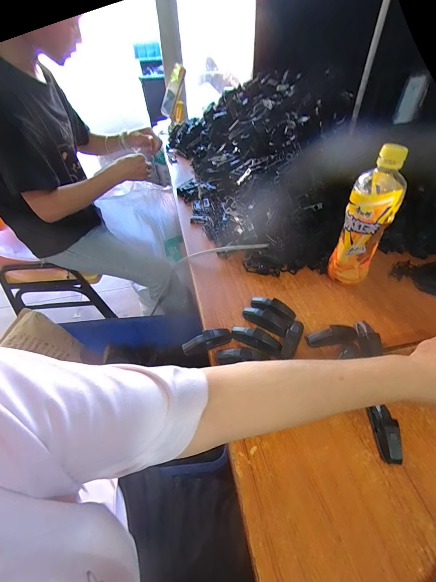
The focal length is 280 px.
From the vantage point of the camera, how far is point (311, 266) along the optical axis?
537 millimetres

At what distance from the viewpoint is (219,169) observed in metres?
0.77

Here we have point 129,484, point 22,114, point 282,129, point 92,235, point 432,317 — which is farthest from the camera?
point 92,235

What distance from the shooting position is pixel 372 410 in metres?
0.34

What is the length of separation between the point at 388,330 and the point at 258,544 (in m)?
0.33

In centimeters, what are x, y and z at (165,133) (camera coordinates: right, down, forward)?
(-22.7, -67.9, 122.0)

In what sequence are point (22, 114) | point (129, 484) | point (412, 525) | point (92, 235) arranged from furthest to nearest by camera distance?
1. point (92, 235)
2. point (22, 114)
3. point (129, 484)
4. point (412, 525)

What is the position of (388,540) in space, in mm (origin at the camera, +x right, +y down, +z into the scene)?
(160, 234, 265)

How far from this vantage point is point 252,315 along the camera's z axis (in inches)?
17.54

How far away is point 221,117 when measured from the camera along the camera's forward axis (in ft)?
3.08

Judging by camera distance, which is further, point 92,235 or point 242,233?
point 92,235

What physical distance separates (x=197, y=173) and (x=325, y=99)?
1.248ft

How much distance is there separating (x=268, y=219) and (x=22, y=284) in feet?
2.76

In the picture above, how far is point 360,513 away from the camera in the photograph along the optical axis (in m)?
0.28

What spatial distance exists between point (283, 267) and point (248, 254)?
0.07 metres

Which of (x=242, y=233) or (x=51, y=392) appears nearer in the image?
(x=51, y=392)

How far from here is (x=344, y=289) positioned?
49.5cm

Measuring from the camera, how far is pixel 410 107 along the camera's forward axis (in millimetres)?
627

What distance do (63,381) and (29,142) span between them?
0.63 meters

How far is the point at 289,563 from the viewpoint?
0.26 metres

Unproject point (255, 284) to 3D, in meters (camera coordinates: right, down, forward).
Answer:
(0.068, -0.012, 0.515)

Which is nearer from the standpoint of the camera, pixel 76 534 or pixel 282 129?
pixel 76 534

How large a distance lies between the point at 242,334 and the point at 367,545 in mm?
254
